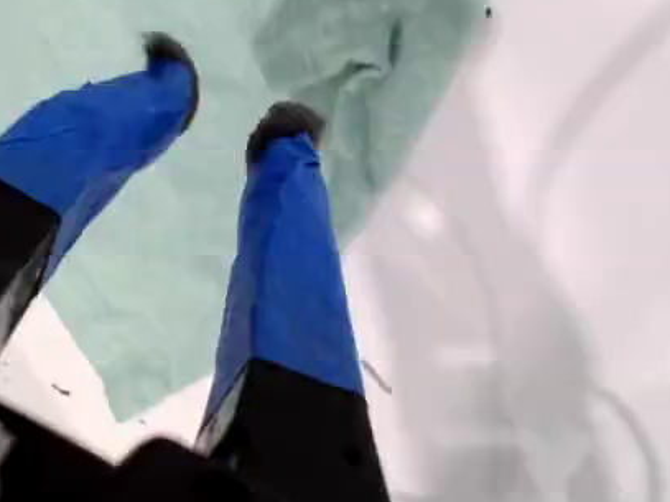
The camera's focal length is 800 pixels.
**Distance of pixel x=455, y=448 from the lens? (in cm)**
32.0cm.

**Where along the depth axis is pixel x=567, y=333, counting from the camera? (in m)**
0.293m.

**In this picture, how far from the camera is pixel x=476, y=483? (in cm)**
32.2cm.

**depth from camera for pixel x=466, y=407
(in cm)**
31.4cm.

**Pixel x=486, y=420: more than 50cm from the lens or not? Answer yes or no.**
No.

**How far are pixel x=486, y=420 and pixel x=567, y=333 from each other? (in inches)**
1.8in.

